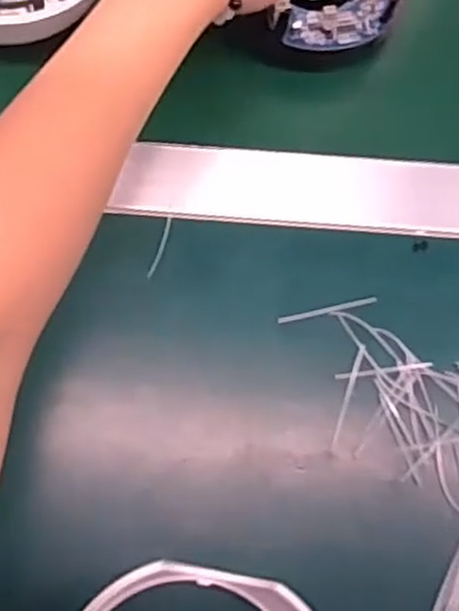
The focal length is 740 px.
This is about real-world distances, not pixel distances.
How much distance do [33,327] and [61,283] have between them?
0.82 inches

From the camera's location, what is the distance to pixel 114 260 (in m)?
0.36

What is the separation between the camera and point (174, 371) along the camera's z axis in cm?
35.2

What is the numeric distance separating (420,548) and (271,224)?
163mm

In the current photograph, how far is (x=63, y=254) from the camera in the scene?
26.9cm

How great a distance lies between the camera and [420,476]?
14.18 inches

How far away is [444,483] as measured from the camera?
361 millimetres

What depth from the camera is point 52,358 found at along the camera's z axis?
13.15 inches

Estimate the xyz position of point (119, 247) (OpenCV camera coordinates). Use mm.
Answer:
(-56, -29, 360)

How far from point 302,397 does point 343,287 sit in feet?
0.19

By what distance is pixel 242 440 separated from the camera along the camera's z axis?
1.155 feet

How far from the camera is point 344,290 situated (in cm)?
37.6

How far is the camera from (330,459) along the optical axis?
35.6 centimetres

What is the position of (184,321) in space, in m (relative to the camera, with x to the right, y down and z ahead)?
(-0.023, 0.007, 0.360)

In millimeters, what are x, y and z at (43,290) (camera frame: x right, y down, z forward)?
(-69, -6, 263)

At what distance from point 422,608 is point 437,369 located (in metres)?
0.11

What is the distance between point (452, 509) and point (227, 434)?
4.14 inches
